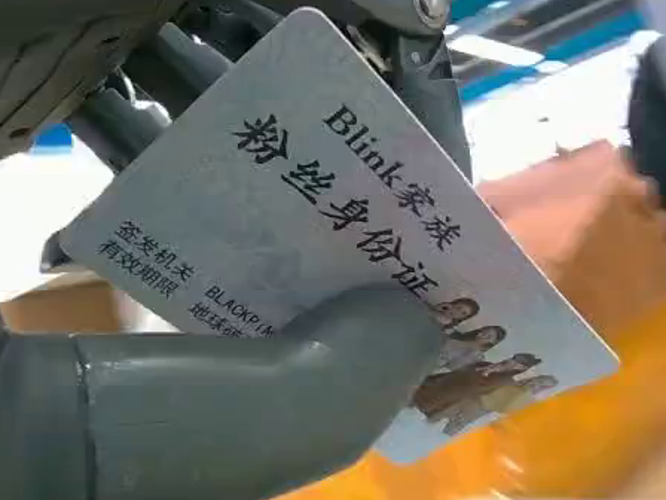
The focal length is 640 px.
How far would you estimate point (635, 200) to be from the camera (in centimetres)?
27.4

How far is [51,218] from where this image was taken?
429.1cm

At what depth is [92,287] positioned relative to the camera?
3.855ft

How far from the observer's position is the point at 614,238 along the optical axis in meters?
0.266

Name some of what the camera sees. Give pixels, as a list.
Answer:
- grey card (312, 213)

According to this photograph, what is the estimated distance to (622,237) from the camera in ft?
0.881
